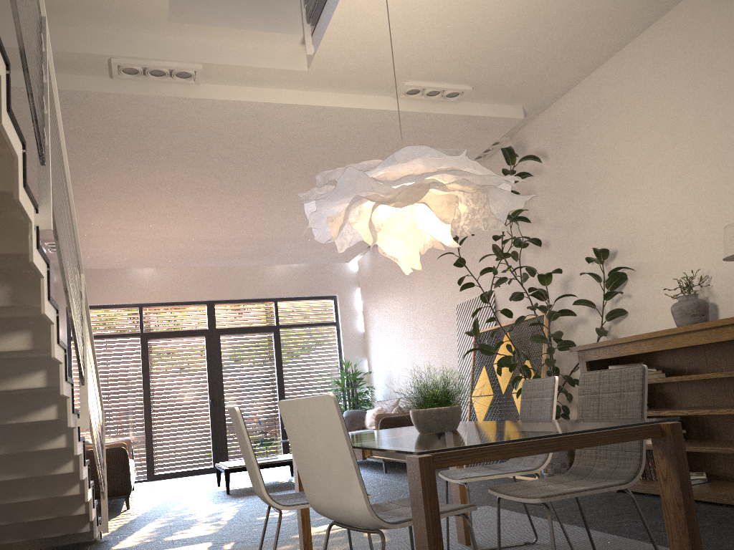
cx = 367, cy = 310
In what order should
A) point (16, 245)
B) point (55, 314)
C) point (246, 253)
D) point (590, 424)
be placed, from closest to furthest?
1. point (590, 424)
2. point (16, 245)
3. point (55, 314)
4. point (246, 253)

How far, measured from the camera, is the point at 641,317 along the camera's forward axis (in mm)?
5175

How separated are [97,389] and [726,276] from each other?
4.73m

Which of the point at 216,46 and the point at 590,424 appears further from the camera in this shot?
the point at 216,46

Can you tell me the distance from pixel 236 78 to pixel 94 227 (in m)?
3.89

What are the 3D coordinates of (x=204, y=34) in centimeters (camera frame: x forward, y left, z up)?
(479, 123, 208)

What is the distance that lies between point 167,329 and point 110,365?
107cm

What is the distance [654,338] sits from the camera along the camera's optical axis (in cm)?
450

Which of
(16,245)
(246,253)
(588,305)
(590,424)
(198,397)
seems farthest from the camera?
(198,397)

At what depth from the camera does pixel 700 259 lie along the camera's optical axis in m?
4.60

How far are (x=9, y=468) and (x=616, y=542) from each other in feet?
12.1

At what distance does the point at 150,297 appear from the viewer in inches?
417

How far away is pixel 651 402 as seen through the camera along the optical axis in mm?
5055

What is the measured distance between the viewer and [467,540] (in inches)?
145

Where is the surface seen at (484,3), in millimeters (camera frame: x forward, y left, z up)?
(4432, -823, 2144)

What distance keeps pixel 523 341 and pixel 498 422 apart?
139 inches

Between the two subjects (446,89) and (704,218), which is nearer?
(704,218)

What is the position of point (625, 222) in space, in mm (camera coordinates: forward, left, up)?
(5294, -2155, 731)

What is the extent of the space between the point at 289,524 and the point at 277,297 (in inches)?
264

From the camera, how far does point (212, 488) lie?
8178 mm

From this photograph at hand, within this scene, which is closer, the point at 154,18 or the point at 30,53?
the point at 30,53

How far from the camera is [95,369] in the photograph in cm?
489

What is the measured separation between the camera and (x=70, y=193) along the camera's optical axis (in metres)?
3.61
